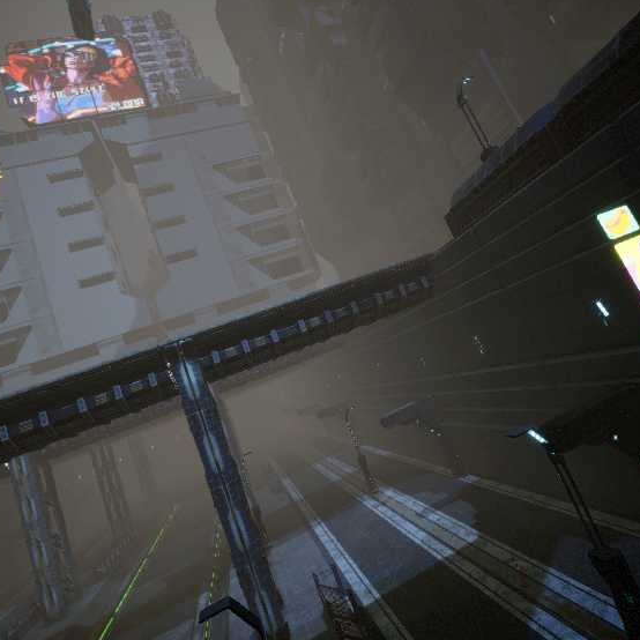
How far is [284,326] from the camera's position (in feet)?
55.7

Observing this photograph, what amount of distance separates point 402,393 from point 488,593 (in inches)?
577

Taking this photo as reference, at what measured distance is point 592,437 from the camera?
35.5 feet

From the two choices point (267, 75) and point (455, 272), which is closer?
point (455, 272)

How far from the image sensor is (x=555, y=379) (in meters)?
14.4

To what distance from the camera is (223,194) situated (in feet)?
198

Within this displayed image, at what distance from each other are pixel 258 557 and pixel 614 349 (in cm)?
1441

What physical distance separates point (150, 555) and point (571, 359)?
1489 inches

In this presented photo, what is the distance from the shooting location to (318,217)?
6317cm

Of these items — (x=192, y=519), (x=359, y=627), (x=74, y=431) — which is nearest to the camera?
(x=359, y=627)

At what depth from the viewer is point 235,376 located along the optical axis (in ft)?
98.9

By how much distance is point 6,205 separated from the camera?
52358mm

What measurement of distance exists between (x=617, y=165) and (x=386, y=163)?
103 ft

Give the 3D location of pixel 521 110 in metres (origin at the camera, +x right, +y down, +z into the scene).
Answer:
(14.87, -15.54, 27.46)

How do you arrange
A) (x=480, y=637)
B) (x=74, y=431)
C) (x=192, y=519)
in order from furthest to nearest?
(x=192, y=519) > (x=74, y=431) > (x=480, y=637)

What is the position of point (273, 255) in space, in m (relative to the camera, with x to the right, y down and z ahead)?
(-7.82, -10.67, 60.57)

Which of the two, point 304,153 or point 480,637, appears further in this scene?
point 304,153

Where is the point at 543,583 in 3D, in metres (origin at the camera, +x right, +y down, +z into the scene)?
(7.07, 8.37, 12.36)

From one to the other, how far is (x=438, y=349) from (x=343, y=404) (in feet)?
67.2

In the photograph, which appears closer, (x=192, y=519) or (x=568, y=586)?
(x=568, y=586)

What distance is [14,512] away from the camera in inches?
1729

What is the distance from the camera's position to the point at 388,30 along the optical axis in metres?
33.2

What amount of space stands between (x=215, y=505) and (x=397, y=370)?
1610cm
